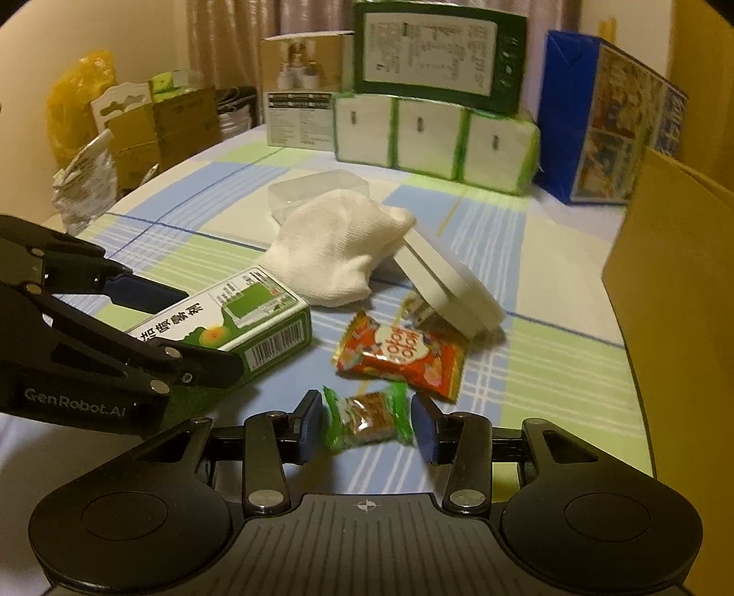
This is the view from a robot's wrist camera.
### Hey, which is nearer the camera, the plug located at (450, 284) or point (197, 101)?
The plug located at (450, 284) is nearer the lens.

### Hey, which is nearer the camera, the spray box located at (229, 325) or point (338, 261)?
The spray box located at (229, 325) is nearer the lens.

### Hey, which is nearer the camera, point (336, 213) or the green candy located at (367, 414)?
The green candy located at (367, 414) is nearer the lens.

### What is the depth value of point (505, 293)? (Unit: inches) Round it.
I'd say 9 in.

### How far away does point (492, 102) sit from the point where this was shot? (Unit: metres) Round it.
Roughly 0.31 m from the viewpoint.

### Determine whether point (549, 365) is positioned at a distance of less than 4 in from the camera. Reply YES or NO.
NO

